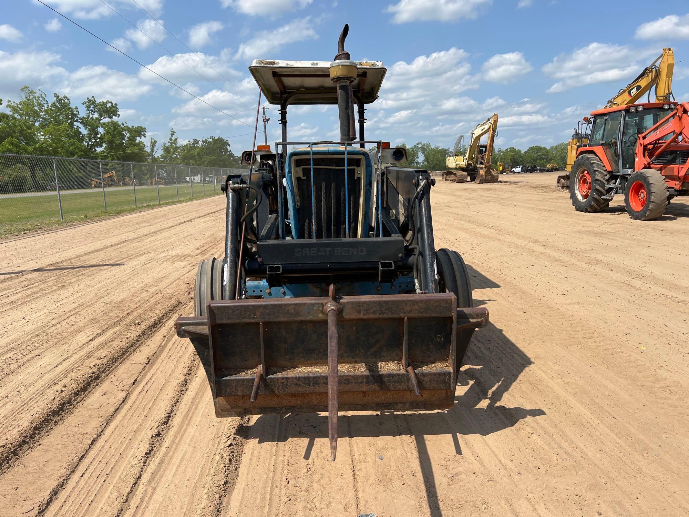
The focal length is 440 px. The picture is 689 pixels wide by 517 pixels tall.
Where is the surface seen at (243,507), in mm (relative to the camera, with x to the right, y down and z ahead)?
(-563, 1382, 2447)

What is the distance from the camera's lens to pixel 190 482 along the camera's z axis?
264cm

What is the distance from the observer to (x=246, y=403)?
2.82 metres

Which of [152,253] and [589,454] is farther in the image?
[152,253]

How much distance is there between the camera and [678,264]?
717 cm

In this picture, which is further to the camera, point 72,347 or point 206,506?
point 72,347

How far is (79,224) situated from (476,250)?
12160 millimetres

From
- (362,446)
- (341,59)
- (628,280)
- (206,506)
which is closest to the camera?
(206,506)

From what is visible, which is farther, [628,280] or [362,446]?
[628,280]

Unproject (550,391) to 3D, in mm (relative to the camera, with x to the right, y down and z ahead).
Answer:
(1676, 1077, 3584)

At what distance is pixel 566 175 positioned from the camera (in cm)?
2378

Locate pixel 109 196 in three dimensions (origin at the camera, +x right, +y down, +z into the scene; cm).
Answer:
(-1051, -275, 1973)

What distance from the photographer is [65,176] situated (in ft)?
50.3

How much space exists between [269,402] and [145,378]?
67.4 inches

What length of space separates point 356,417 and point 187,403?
136cm

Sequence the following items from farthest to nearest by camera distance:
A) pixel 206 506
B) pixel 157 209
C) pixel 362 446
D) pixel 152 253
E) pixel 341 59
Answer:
pixel 157 209 > pixel 152 253 > pixel 341 59 > pixel 362 446 > pixel 206 506

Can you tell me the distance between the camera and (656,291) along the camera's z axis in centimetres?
591

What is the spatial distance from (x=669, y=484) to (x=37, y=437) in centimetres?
409

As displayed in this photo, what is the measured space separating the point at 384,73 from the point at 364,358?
3.30 meters

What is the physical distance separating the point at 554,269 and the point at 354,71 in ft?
16.5

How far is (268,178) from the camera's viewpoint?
4.18 metres

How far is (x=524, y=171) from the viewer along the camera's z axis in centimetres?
6850

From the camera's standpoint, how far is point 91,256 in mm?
9062
